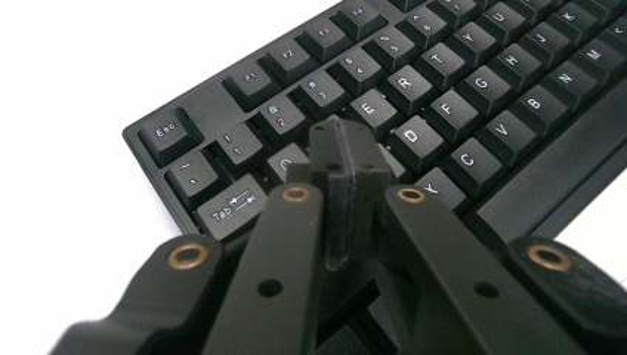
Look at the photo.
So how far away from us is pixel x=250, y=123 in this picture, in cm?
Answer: 12.1
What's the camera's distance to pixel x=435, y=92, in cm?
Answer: 12.6
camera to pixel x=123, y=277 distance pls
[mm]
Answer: 117
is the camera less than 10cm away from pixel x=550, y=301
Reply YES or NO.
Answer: YES
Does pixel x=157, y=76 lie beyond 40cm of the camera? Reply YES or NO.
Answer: NO
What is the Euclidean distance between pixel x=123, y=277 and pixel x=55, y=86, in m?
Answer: 0.102
